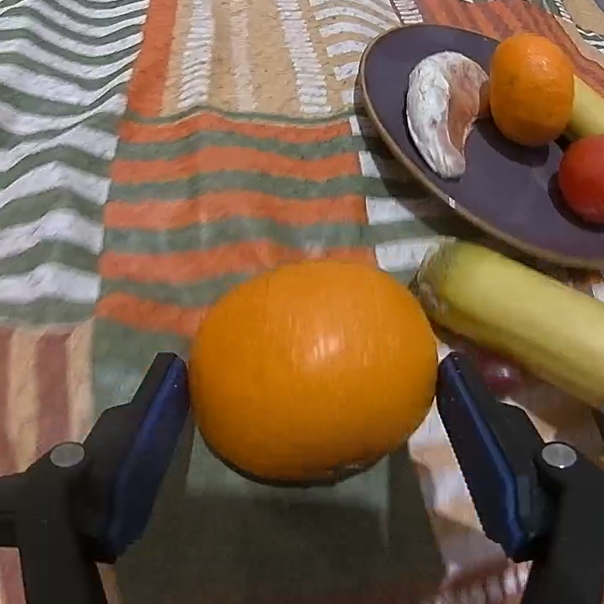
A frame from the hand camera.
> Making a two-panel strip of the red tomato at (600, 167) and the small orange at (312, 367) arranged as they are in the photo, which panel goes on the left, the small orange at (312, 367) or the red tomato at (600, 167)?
the small orange
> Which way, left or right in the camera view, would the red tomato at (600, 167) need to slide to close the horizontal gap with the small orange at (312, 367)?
left
